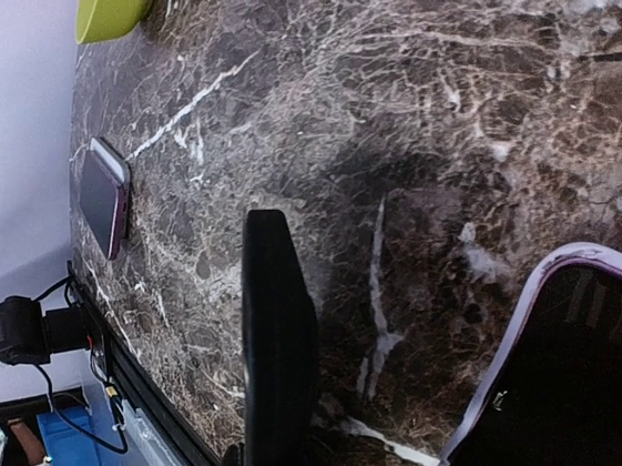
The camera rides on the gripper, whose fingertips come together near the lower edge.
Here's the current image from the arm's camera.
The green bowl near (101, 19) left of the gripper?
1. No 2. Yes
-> 2
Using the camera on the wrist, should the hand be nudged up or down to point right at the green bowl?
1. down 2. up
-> 2
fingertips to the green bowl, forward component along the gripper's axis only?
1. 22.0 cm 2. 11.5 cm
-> 1
